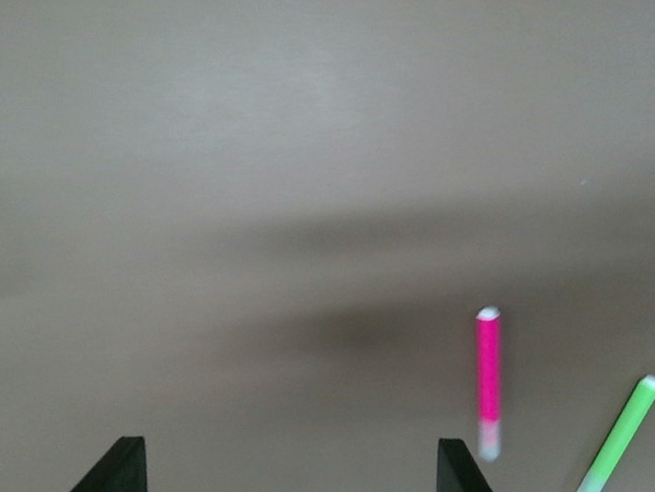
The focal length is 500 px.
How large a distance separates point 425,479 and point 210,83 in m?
0.372

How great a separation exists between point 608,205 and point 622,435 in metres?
0.194

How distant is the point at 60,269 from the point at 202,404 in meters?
0.158

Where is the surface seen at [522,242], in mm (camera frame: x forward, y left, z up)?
(386, -152, 3)

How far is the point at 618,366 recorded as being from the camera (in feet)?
1.336

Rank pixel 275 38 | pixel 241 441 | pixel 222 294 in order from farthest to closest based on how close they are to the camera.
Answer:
pixel 241 441
pixel 222 294
pixel 275 38

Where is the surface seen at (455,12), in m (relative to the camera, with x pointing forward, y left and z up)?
(0.353, -0.090, 0.165)

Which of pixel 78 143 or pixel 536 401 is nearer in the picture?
pixel 78 143

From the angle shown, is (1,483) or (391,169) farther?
(1,483)

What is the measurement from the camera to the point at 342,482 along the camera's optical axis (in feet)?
1.402

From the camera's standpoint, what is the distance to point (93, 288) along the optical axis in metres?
0.391

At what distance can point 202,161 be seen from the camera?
0.372m

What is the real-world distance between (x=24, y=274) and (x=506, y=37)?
0.407 metres

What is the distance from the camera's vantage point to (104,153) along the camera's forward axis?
37.0 cm

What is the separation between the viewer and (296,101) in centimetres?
36.4

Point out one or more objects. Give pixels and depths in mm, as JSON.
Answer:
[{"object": "pink marker", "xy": [488, 372], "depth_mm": 401}]

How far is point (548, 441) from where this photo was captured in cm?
42.1

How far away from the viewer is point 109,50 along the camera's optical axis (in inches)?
14.00
